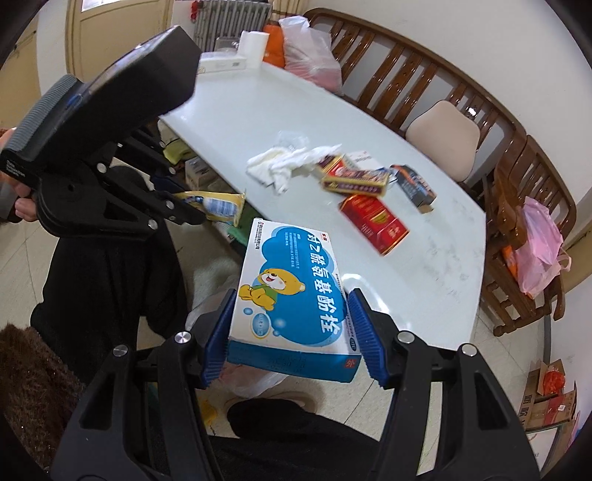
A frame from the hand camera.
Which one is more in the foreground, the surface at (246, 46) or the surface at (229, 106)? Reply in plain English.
The closer one is the surface at (229, 106).
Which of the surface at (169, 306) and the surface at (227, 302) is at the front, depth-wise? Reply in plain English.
The nearer one is the surface at (227, 302).
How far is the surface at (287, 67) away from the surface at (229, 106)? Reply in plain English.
Around 0.833 m, point to point.
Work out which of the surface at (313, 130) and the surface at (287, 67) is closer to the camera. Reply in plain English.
It's the surface at (313, 130).
